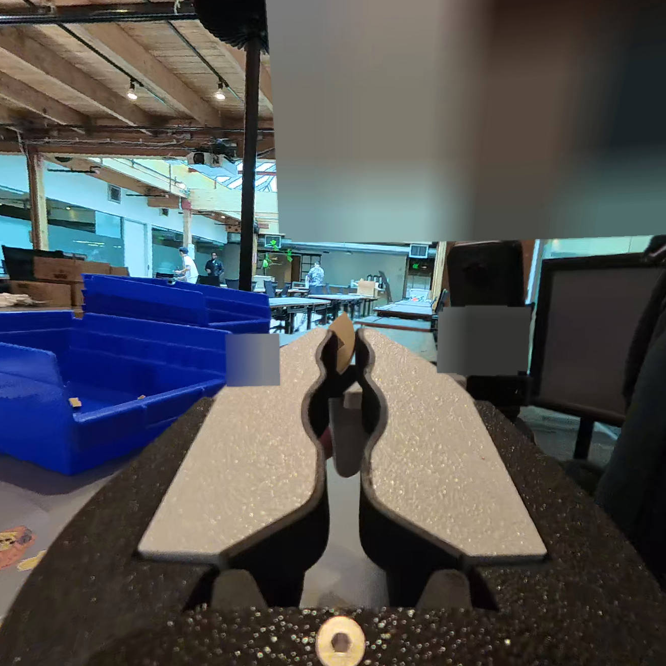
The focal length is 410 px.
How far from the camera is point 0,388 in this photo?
33.4 cm

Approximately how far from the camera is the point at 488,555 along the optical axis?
59mm

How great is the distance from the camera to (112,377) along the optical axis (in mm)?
561

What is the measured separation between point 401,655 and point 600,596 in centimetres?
3.1

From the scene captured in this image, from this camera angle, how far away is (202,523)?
65 millimetres

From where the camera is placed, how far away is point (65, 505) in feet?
0.926

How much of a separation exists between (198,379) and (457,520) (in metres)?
0.478

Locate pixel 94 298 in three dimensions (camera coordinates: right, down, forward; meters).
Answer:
(-0.439, -0.054, 0.784)

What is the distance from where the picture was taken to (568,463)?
0.586 m

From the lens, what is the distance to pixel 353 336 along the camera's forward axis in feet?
0.428

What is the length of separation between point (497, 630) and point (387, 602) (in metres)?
0.197

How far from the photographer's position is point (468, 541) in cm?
6.1

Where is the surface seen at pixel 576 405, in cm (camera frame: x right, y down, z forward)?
(48.4, 15.0, 77.2)

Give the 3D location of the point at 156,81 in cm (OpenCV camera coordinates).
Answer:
(-195.4, -276.1, 494.3)

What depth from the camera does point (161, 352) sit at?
0.527 metres
